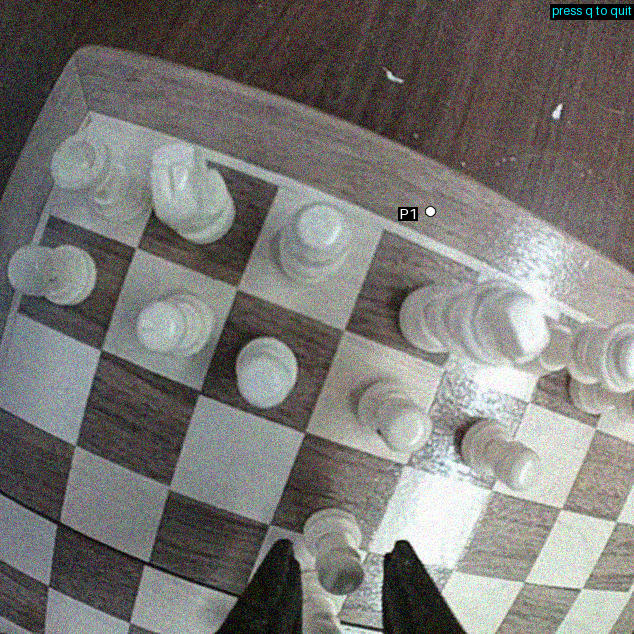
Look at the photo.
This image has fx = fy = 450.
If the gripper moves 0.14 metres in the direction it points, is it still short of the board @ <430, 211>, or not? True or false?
false

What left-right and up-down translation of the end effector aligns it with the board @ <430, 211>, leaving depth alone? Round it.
Shift 0.02 metres right and 0.07 metres up.

